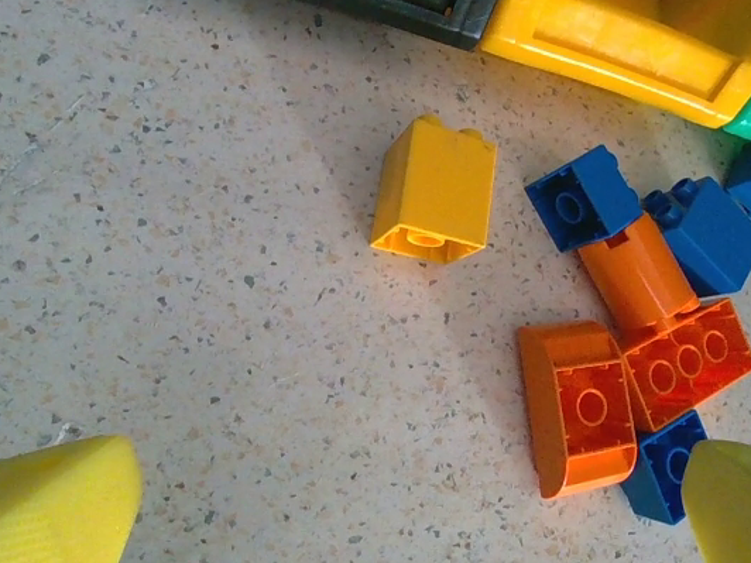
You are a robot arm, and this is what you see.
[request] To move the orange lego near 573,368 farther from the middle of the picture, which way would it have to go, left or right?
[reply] right
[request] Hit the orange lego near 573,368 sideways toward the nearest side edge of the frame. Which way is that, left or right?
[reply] right
